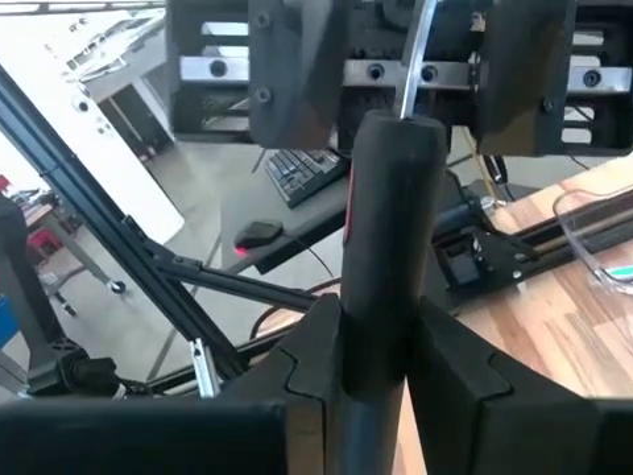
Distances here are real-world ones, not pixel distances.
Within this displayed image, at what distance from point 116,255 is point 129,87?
495.0 centimetres

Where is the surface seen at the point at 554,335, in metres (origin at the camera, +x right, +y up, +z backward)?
(0.252, -0.104, -0.441)

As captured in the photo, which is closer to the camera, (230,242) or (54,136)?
(54,136)

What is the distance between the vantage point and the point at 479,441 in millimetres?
59

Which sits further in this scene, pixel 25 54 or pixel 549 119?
pixel 25 54

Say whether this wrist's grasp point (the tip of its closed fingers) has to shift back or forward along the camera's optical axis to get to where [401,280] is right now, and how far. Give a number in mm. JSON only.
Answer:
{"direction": "back", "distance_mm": 23}

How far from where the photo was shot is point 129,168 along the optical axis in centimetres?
410.8

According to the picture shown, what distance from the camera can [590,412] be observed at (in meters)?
0.037

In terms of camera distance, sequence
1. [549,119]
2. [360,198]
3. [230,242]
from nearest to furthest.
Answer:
[360,198]
[549,119]
[230,242]

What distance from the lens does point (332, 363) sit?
7.3cm

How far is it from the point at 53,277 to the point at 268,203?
3.577 metres

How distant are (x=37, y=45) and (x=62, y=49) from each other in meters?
0.518

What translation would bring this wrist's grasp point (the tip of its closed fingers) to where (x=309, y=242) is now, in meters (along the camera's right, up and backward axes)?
(-0.028, 0.010, -0.737)

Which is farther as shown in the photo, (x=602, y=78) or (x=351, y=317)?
(x=602, y=78)

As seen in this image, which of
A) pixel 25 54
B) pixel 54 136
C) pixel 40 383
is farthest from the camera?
pixel 25 54

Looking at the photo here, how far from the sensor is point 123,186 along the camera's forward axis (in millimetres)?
4047

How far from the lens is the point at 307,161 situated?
1.054 m

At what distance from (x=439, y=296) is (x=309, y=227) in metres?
0.348

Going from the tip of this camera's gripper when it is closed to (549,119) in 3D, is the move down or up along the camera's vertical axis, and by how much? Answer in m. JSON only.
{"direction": "up", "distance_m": 0.059}

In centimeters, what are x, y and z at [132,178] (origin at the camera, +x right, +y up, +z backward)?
(-173.9, 55.6, -411.5)

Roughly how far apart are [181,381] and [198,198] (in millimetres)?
4359

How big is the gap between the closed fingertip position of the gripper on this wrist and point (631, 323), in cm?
42.5

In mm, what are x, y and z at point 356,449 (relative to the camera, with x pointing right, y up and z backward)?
(9, -49, -98)

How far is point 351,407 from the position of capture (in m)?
0.095

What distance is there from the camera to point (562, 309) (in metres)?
0.463

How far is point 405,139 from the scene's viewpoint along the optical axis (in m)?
0.077

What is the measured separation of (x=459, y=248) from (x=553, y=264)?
118 millimetres
